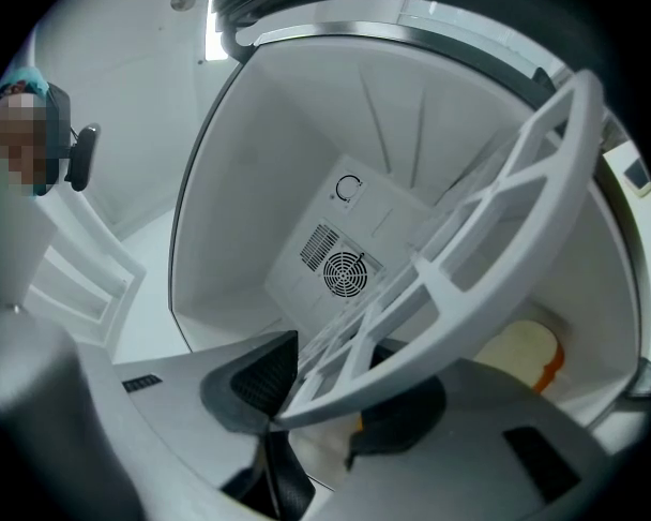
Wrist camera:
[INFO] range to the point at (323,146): 216 millimetres
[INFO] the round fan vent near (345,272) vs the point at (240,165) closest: The point at (240,165)
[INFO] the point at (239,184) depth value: 170 millimetres
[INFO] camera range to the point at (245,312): 296 millimetres
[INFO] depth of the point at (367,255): 260 millimetres
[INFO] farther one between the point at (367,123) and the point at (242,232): The point at (242,232)
